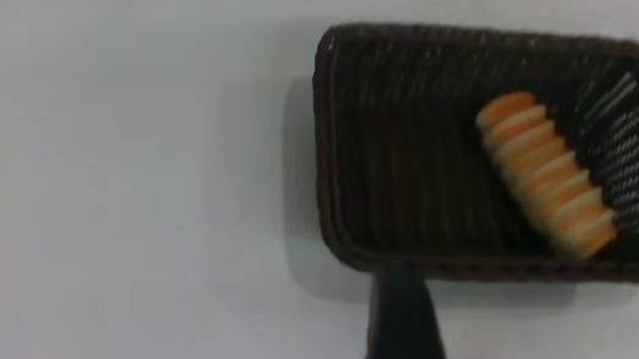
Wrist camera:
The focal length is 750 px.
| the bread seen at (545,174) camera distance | 60 cm |
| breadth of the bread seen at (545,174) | 6 cm |
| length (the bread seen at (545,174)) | 15 cm |
